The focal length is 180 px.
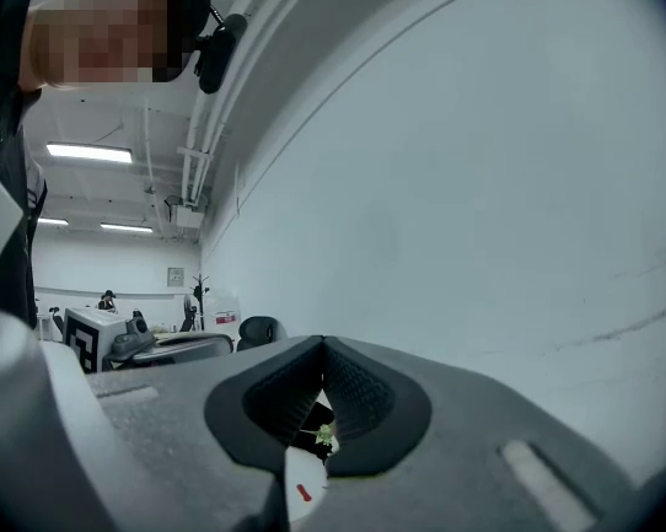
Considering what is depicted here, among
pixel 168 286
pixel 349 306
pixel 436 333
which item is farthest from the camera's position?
pixel 168 286

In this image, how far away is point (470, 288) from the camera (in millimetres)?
368

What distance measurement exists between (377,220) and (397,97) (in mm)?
421

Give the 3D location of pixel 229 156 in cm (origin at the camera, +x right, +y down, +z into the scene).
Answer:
(-135.1, -139.6, 193.3)

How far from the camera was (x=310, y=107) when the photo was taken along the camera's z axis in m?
0.766

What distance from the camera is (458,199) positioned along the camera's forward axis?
1.220ft

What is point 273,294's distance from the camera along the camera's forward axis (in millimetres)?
1050

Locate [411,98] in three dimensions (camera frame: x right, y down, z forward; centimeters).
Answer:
(24.9, -50.2, 40.9)

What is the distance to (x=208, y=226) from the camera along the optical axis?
132.63 inches

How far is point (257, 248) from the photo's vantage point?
123.0 centimetres

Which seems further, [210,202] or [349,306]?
[210,202]

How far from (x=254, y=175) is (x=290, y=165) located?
58.1cm

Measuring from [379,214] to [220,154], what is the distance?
104.83 inches

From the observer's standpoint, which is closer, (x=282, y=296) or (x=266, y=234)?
(x=282, y=296)

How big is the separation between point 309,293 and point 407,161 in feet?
2.034

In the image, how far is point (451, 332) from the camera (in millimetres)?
398

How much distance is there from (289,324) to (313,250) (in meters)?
0.431

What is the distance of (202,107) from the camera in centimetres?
90.1

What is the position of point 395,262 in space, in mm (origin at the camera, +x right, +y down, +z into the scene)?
(173, -8, 505)

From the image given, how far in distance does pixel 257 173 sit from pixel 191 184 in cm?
164.8

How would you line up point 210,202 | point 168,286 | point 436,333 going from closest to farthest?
point 436,333
point 210,202
point 168,286

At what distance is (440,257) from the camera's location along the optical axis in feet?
1.363
